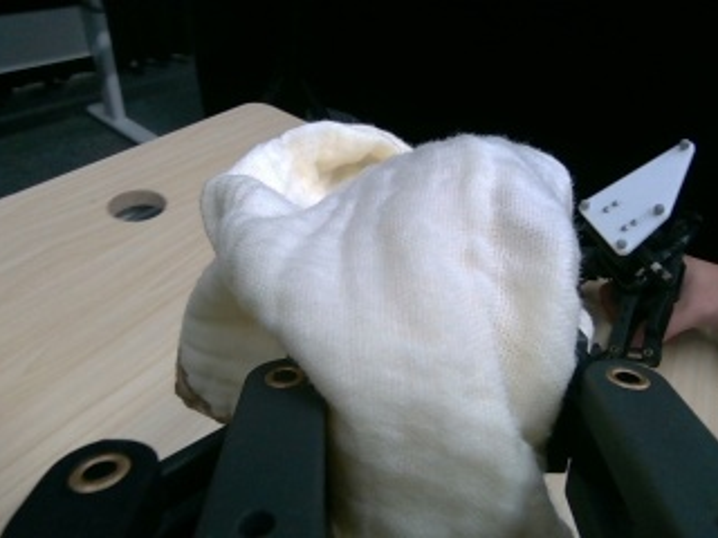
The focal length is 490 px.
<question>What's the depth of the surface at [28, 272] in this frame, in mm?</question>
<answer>Maybe 383mm.</answer>
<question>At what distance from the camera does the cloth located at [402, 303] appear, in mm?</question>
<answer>Around 73mm.</answer>
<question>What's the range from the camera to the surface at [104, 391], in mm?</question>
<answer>Roughly 320mm from the viewpoint.</answer>
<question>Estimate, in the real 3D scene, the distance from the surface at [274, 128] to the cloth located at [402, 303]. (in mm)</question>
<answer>roughly 566mm</answer>
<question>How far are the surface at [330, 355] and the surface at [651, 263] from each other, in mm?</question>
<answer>Approximately 318mm.</answer>
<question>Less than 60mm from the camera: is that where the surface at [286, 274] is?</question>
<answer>no</answer>
